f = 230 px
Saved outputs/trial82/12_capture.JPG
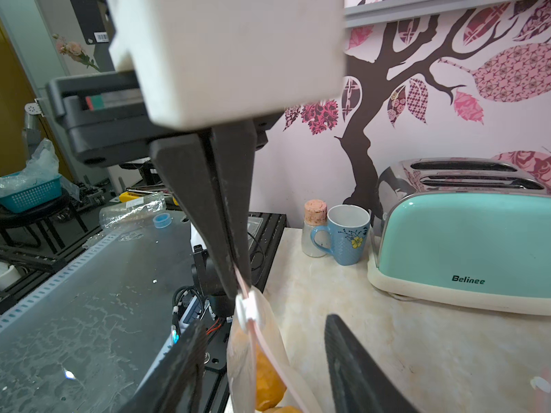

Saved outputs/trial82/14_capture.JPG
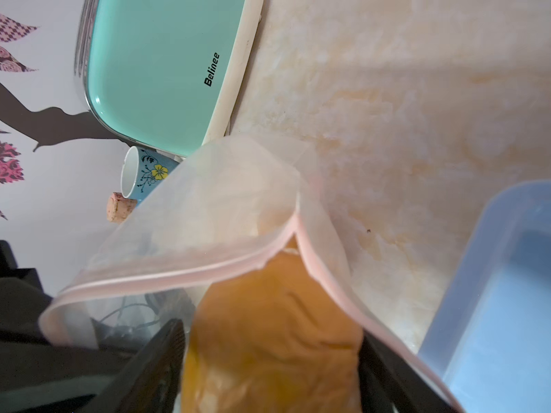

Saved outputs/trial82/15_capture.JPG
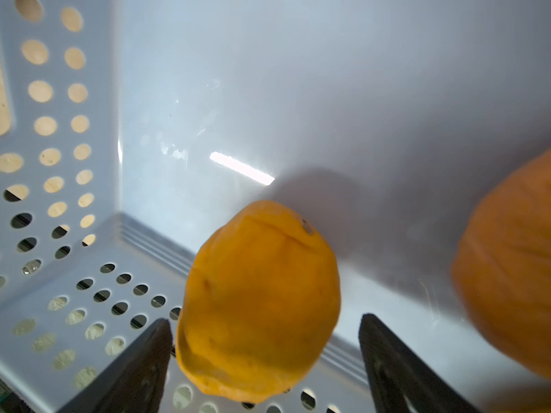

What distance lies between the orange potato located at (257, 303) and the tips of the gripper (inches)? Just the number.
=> 0.9
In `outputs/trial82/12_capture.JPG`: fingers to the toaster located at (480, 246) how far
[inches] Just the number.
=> 15.9
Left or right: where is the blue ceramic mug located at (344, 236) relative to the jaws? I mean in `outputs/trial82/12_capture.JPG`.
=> right
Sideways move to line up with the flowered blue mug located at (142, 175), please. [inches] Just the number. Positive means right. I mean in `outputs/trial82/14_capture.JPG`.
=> -7.7
